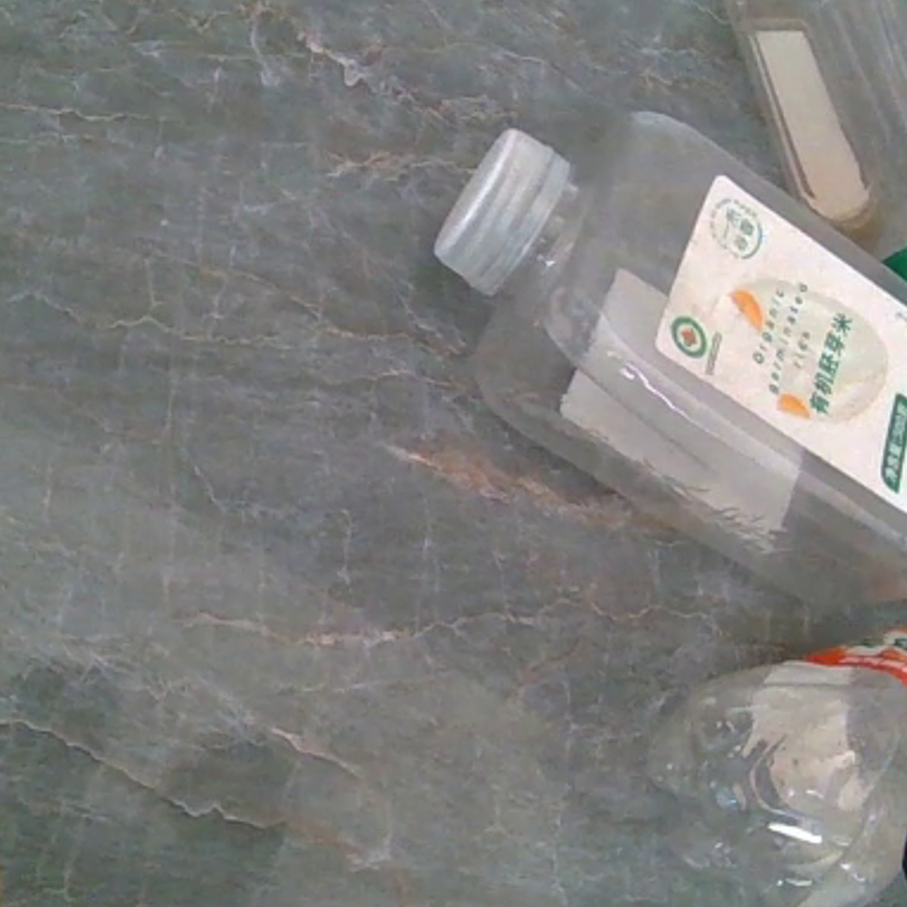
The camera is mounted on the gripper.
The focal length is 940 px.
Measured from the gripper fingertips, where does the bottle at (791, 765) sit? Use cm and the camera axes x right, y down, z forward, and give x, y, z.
(8.0, 3.1, 11.7)
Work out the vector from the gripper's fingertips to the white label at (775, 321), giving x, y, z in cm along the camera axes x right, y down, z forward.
(8.9, -7.6, 15.3)
